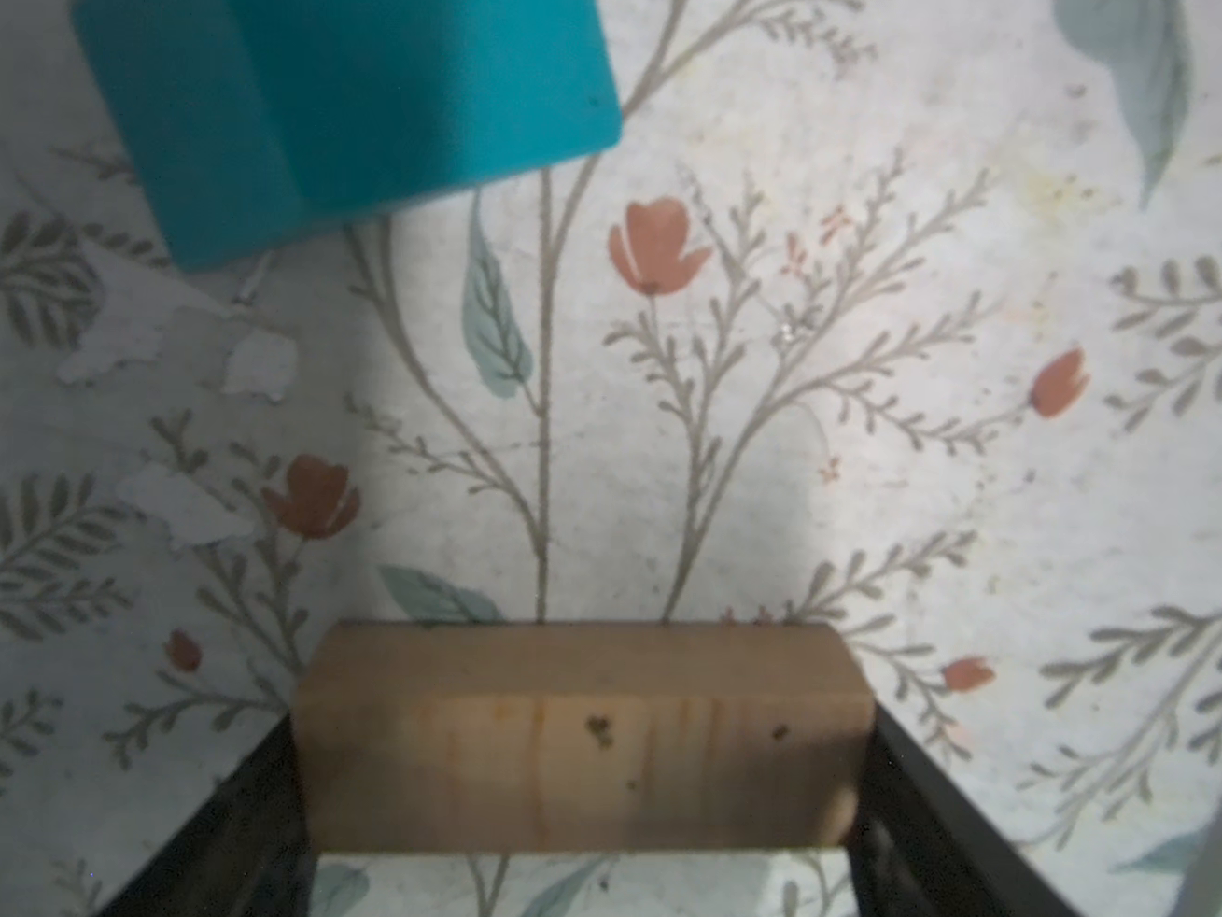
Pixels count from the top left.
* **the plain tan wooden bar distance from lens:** 83 millimetres
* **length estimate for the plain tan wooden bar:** 76 millimetres
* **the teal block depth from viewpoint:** 50 millimetres
